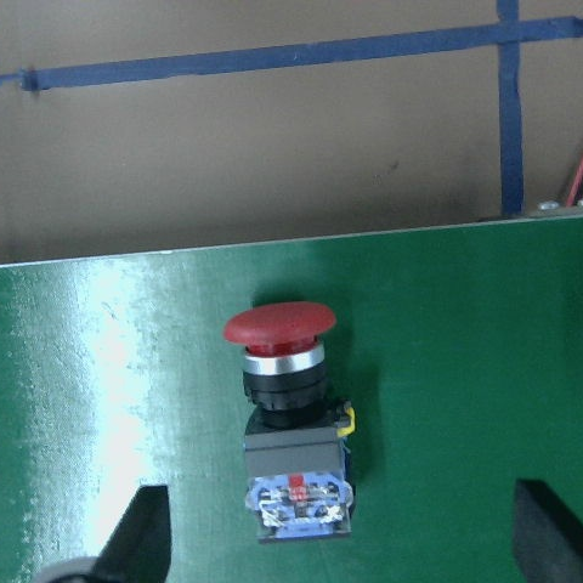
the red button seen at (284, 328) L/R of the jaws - left
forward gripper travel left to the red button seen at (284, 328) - 4 centimeters
